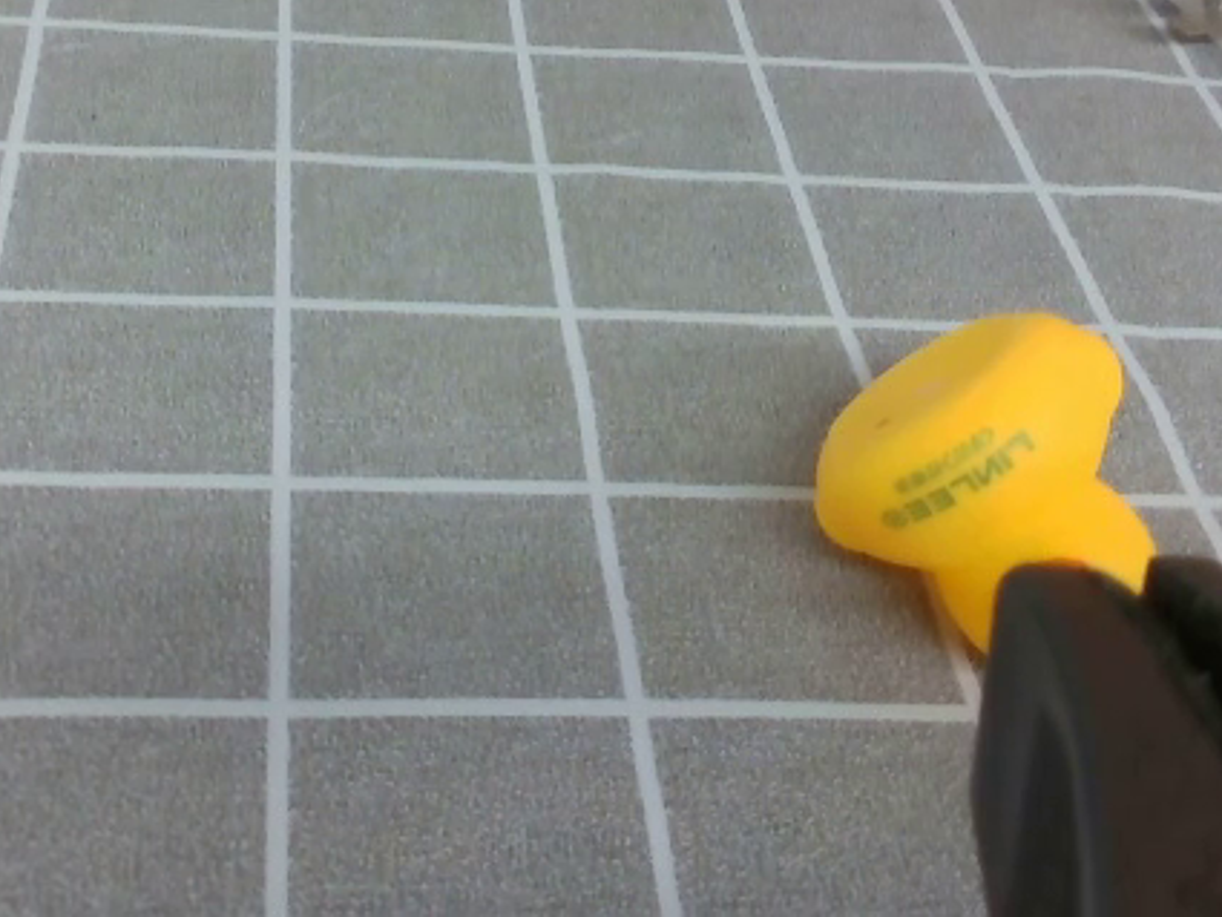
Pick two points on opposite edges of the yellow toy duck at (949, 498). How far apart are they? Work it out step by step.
True size ≈ 4.1 cm
Opposite edges: (835, 544), (1107, 436)
Size in pixels = √((1107 − 835)² + (544 − 436)²) = 293 px
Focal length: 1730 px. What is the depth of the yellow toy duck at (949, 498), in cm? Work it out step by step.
Distance from the camera = focal length × true size ÷ size in pixels = 1730 × 4.1 ÷ 293 = 24.2 cm
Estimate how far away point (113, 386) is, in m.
0.280
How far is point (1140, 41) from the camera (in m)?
0.389
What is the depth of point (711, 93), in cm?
35.8
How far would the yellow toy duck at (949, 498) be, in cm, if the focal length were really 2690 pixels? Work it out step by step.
Distance from the camera = focal length × true size ÷ size in pixels = 2690 × 4.1 ÷ 293 = 37.6 cm
